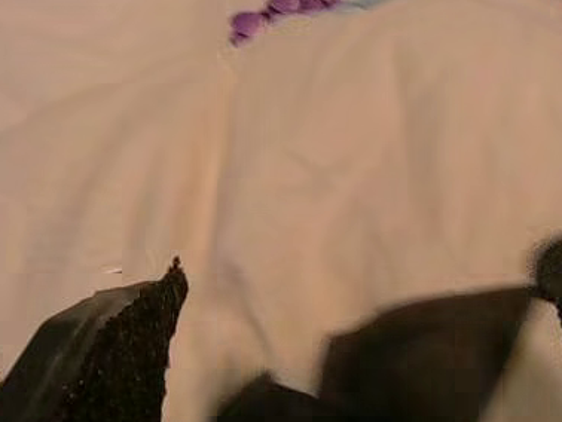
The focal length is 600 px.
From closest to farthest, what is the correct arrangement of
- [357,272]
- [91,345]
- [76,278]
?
[91,345]
[357,272]
[76,278]

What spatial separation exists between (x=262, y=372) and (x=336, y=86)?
0.100m

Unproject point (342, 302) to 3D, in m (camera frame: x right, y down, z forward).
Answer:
(0.019, 0.027, 0.177)

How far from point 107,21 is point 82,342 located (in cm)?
35.1

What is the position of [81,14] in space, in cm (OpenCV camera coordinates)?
(-12.6, -12.4, 39.3)

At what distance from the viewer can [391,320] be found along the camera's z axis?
16.5 cm

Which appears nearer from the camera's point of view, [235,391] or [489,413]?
[489,413]

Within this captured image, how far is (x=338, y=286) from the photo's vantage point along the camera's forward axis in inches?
7.06

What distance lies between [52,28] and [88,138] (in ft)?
0.563

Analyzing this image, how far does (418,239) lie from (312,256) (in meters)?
0.033

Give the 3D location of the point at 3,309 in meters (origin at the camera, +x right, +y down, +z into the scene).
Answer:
(-0.106, 0.038, 0.233)

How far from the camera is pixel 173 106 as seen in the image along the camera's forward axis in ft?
0.810

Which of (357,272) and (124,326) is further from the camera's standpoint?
(357,272)

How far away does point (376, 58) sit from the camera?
0.210 m

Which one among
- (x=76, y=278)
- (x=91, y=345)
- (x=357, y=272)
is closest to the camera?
(x=91, y=345)

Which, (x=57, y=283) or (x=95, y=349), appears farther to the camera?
(x=57, y=283)

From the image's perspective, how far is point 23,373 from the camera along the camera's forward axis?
7.2 centimetres

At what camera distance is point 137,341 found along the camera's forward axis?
9.0 centimetres

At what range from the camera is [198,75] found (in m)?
0.256

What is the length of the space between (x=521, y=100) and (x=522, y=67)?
0.045 feet

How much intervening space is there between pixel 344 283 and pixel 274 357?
3.1 cm

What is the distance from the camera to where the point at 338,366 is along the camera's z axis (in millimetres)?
168

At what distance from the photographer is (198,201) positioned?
22.2cm
